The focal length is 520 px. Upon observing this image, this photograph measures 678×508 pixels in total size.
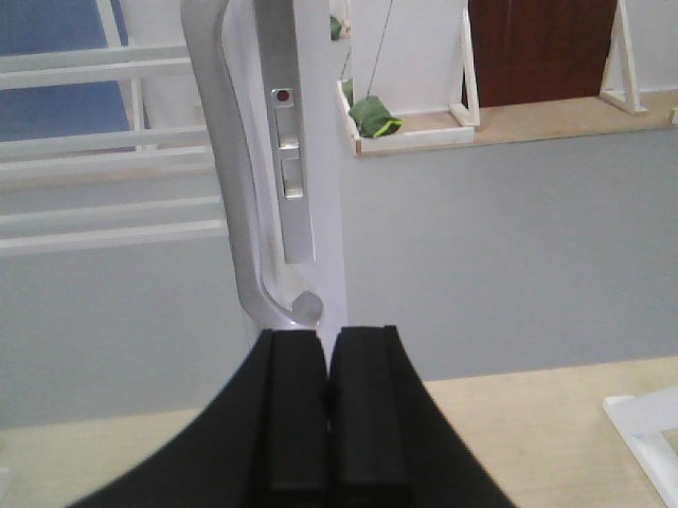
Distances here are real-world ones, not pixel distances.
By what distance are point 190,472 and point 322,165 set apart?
35.3cm

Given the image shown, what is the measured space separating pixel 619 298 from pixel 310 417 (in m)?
1.81

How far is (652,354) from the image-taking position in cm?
144.3

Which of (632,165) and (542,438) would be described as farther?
(632,165)

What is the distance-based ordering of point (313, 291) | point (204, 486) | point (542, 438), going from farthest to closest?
point (542, 438) → point (313, 291) → point (204, 486)

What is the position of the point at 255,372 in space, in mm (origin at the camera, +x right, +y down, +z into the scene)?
(-13, 27, 101)

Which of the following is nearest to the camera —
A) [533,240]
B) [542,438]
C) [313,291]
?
[313,291]

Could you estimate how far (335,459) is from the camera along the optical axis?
8.0 cm

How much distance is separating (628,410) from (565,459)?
0.18m

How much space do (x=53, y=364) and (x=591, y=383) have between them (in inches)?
57.51

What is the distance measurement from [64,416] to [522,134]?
2430mm

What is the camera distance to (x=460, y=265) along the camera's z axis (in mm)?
1859

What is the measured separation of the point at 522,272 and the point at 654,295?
38.3cm

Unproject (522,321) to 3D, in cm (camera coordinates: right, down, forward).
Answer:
(58.8, 26.9, 158.6)

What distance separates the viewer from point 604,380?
1324 millimetres

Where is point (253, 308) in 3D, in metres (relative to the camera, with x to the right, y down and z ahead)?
(-0.062, 0.066, 0.447)

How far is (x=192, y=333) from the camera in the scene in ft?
5.20

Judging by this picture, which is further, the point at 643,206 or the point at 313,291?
the point at 643,206

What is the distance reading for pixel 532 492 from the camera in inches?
42.56

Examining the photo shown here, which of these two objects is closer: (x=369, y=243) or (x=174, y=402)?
(x=174, y=402)

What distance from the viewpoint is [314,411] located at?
9.2 cm

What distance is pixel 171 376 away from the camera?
57.00 inches

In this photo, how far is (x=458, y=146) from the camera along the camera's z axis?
8.929 ft
